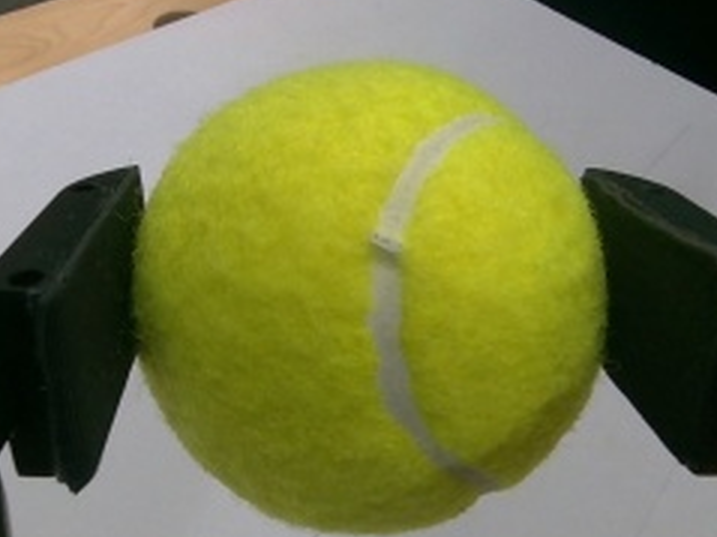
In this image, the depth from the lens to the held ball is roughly 0.076 m.
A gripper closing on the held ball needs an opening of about 0.066 m.
